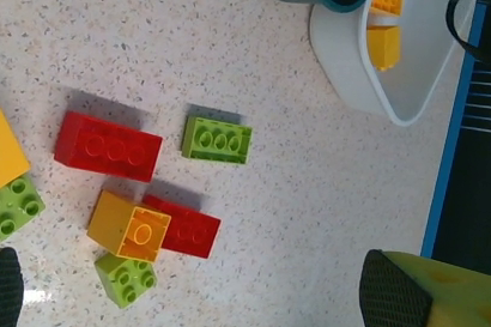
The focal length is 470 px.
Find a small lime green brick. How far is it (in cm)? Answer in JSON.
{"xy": [127, 279], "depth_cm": 30.9}
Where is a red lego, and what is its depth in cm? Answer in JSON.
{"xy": [97, 145], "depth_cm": 28.2}
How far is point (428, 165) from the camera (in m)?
0.655
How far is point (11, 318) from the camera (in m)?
0.089
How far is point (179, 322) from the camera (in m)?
0.375
